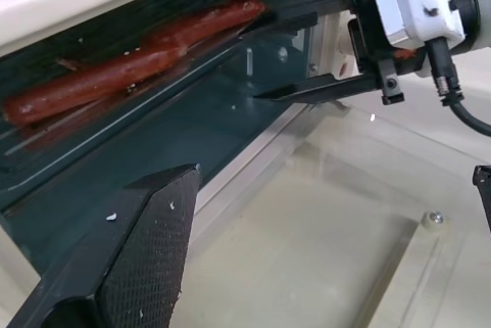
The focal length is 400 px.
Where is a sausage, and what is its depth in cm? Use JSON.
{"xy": [74, 89], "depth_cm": 20.0}
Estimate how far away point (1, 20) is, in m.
0.109
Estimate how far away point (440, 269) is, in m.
0.263
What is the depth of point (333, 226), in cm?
28.4
